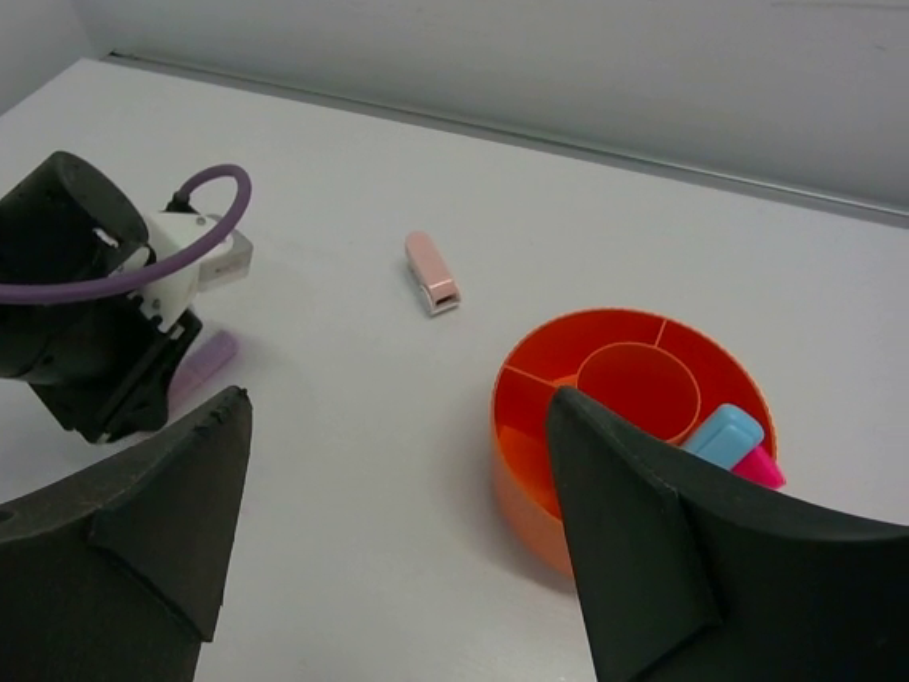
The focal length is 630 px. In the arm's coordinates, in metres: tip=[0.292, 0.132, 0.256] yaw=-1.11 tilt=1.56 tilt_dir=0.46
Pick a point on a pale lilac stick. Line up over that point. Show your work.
Pale lilac stick: pixel (204, 362)
Going straight down, the gripper lands at: (449, 659)
Gap right in the image ~ -0.182 m
Gap up in the image ~ 0.215 m
Image right, in the arm's axes = (cos(yaw), sin(yaw)) = (cos(-1.11), sin(-1.11)) = (0.445, -0.896)
Image up, in the arm's axes = (-sin(yaw), cos(yaw)) = (0.896, 0.445)
Move = gap right * image right + gap up * image up = -0.182 * (0.445, -0.896) + 0.215 * (0.896, 0.445) = (0.112, 0.259) m
New position = tip + move = (0.292, 0.132) + (0.112, 0.259) = (0.404, 0.391) m
Distance to move = sqrt(0.112**2 + 0.259**2) = 0.282 m
Already lined up (within 0.02 m)? 0.282 >= 0.02, so no
